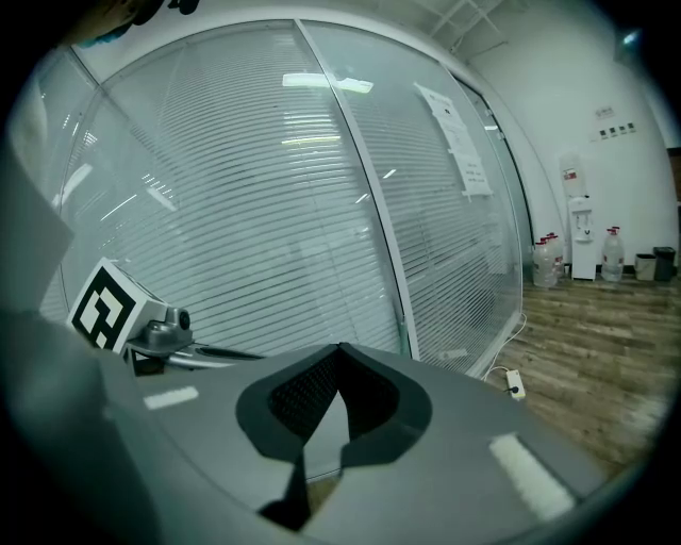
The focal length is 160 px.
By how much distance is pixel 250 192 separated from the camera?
36.0cm

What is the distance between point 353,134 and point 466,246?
0.640m

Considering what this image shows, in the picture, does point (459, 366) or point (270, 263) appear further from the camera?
point (459, 366)

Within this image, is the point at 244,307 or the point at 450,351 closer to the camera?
the point at 244,307

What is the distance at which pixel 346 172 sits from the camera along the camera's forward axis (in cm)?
43.7

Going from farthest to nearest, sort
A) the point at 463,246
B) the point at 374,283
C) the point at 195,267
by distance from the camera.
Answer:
the point at 463,246, the point at 374,283, the point at 195,267

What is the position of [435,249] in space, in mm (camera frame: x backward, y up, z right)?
(-546, 61, 353)

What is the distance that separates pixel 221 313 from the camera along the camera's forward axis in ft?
1.133

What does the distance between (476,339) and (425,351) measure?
42.9cm

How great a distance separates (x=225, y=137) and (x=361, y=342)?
2.398 feet

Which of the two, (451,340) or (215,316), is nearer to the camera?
(215,316)

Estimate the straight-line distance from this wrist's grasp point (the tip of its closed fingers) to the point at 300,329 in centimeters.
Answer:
34.1

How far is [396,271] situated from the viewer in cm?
45.4

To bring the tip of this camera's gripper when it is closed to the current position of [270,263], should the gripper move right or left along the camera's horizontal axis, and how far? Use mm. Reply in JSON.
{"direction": "left", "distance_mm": 167}

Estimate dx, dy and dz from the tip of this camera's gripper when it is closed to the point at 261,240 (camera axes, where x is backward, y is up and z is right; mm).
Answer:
(-268, 118, -190)

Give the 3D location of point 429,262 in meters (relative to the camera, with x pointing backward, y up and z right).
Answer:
(-0.538, 0.013, 0.320)

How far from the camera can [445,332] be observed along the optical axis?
0.589 metres

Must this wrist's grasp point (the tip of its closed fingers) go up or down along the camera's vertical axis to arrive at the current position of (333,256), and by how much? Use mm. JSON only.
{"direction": "up", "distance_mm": 81}

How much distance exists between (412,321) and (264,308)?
442 mm

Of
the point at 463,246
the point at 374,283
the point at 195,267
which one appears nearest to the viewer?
the point at 195,267

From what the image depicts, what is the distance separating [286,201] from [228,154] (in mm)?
221

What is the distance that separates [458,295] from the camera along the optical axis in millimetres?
601

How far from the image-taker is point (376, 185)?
430mm

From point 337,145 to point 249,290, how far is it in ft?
1.582

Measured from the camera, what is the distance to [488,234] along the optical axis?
2.225ft

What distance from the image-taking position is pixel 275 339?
0.389 metres

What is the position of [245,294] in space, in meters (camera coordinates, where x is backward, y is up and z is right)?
(-0.365, -0.071, -0.237)
